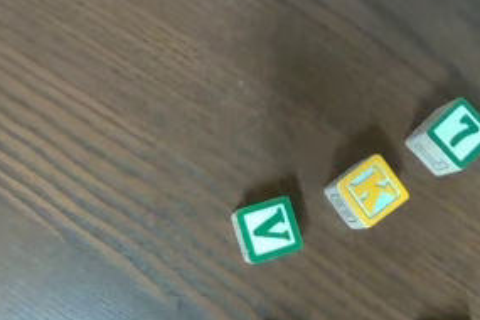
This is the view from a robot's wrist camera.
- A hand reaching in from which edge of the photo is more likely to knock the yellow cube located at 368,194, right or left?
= right
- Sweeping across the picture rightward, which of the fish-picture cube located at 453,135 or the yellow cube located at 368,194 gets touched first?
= the yellow cube
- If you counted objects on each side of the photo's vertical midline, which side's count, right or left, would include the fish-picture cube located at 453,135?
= right
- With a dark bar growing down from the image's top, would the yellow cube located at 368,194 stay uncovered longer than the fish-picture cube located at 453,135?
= yes
